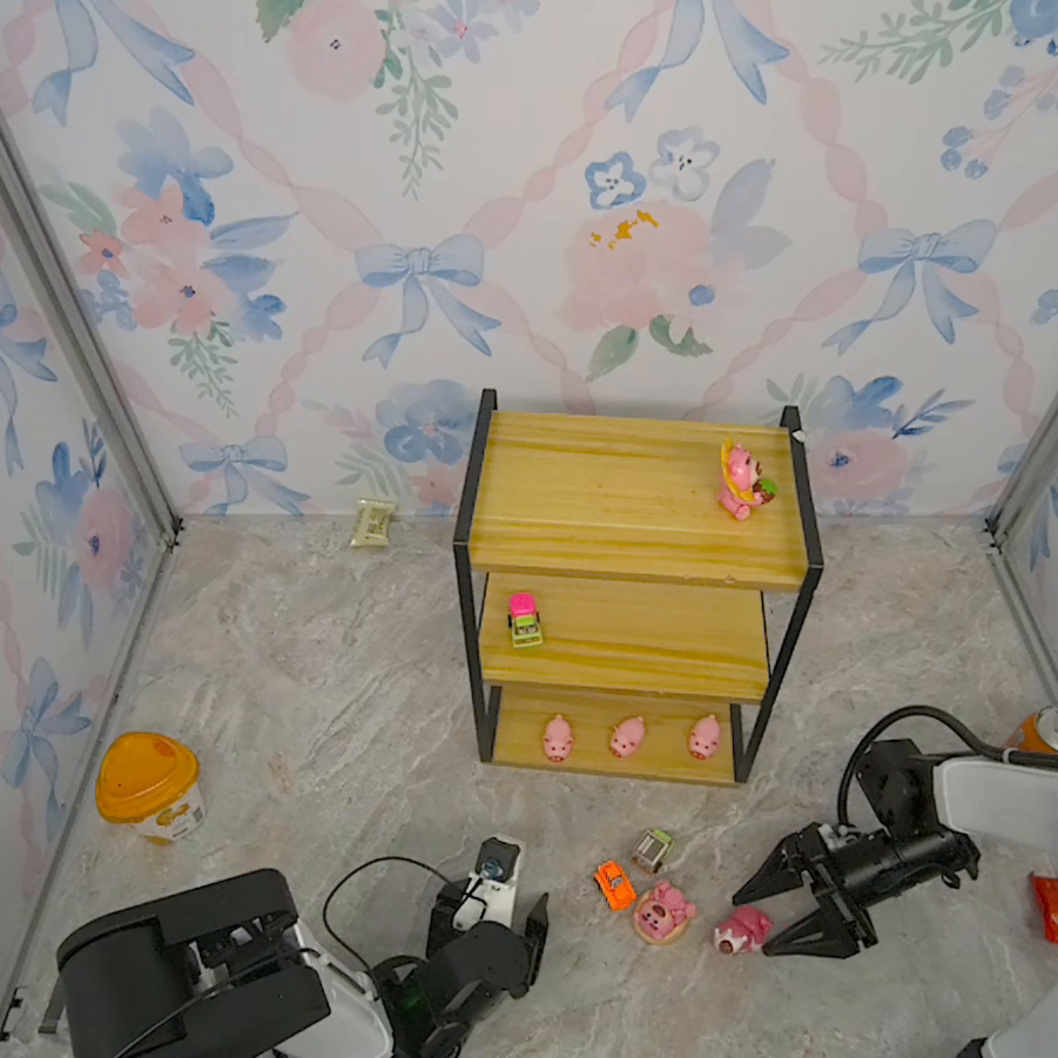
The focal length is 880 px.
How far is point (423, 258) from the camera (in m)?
0.970
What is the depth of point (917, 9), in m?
0.789
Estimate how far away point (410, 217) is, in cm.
92.9
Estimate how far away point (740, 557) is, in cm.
72.8
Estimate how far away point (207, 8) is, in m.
0.788
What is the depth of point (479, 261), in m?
0.977
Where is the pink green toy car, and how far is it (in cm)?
(525, 619), 86.0 cm
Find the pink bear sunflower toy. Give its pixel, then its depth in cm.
(743, 487), 72.4 cm
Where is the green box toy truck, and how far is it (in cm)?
(656, 843), 89.9 cm
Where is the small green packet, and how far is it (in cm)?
(372, 530), 120.0 cm
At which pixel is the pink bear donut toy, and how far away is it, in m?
(661, 915), 0.855 m
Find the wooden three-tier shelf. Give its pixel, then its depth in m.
(634, 586), 0.720 m
